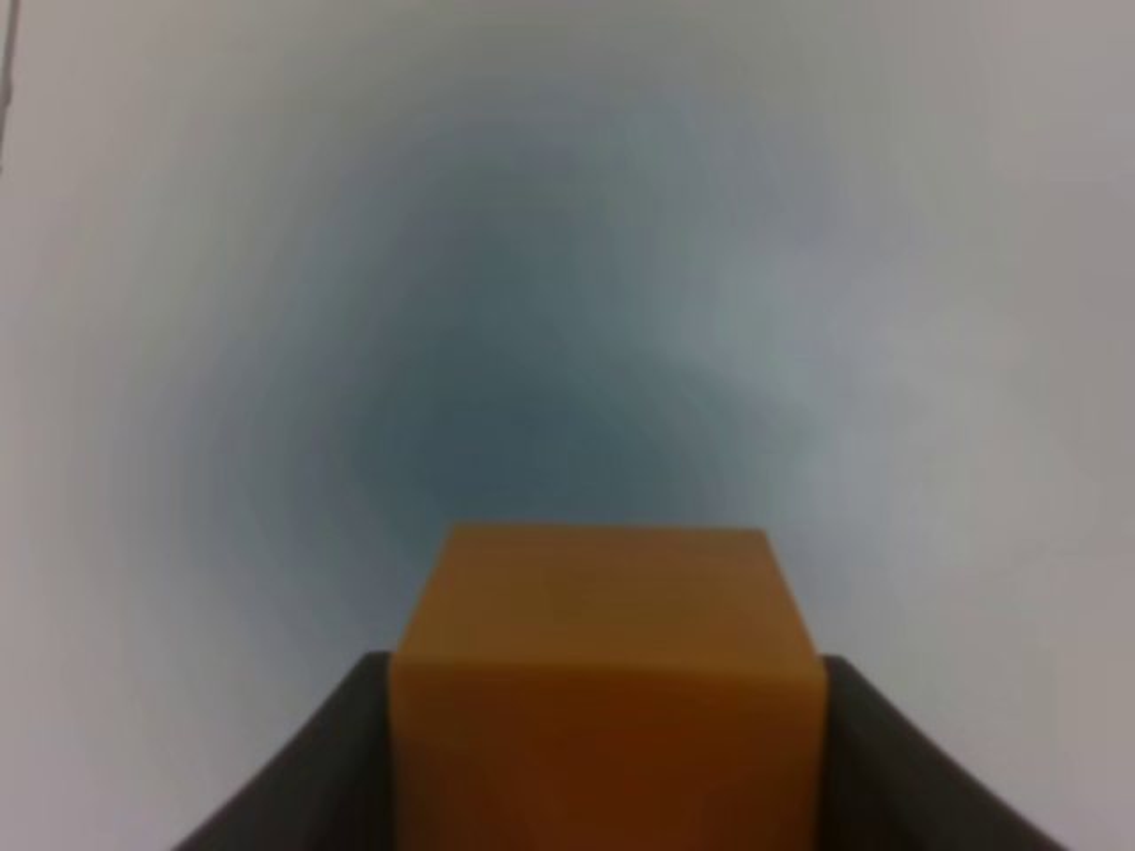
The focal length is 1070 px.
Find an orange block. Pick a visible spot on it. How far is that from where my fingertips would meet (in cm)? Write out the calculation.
Where the fingertips would meet: pixel (605, 694), depth ≈ 12.4 cm
Orange block: pixel (609, 690), depth ≈ 10.2 cm
Forward = object depth − fingertip depth = 10.2 − 12.4 = -2.2 cm
Right of the fingertips ≈ 0.0 cm
Down from the fingertips ≈ -0.6 cm
Distance = √(forward² + right² + down²) = √((-2.2)² + 0.0² + (-0.6)²) = 2.3 cm
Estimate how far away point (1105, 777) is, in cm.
27.6
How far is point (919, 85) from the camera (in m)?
0.248
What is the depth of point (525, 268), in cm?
25.5
